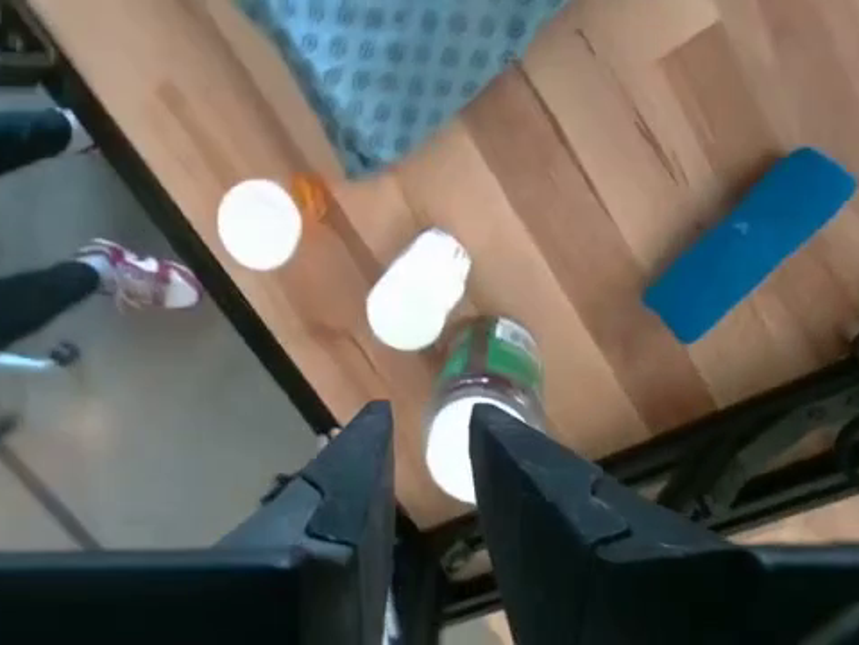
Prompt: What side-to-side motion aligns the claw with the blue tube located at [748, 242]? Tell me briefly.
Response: 17.5 cm to the right, roughly.

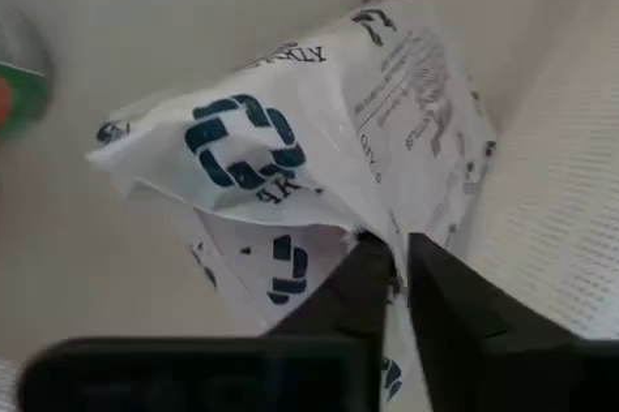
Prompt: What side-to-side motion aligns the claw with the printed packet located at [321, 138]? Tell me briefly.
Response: 1.9 cm to the left, roughly.

